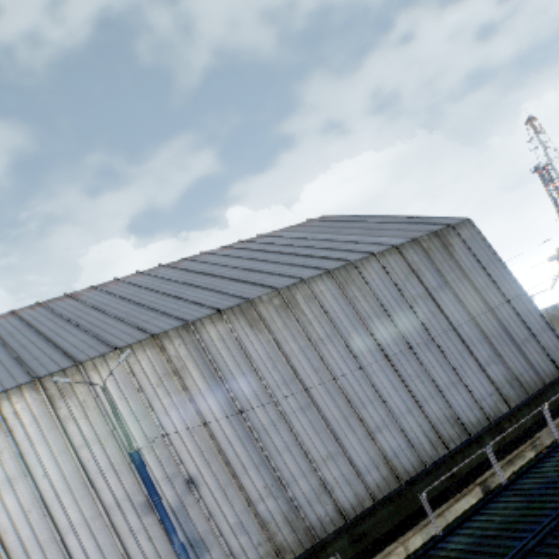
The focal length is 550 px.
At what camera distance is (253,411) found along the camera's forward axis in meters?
20.5

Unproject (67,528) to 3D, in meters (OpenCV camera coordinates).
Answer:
(-6.56, 7.81, 16.48)

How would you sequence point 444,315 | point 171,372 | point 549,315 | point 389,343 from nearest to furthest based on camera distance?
point 171,372 → point 389,343 → point 444,315 → point 549,315

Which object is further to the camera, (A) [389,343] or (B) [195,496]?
(A) [389,343]

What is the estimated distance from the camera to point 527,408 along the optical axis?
80.9ft

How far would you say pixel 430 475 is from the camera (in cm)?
2121

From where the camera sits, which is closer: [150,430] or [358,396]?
[150,430]

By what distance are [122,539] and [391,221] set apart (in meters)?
24.2

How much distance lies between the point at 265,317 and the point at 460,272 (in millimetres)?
11250

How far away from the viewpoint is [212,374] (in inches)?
822

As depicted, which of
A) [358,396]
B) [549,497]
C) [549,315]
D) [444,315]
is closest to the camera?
[549,497]

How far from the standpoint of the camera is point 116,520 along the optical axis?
16993 millimetres

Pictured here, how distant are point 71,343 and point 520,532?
17920mm

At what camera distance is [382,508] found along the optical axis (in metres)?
19.8

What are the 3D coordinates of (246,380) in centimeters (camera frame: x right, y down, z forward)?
(-124, 407, 2113)

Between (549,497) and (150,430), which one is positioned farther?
(150,430)

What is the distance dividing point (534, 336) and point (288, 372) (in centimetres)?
1374

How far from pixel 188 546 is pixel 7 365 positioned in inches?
385

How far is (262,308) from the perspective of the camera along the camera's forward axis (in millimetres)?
23231

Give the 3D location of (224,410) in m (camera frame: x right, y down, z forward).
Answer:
(-2.03, 4.99, 20.18)

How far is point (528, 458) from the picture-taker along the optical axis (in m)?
22.6

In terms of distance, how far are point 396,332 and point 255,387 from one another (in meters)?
7.45

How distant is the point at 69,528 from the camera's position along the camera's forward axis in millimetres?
16492
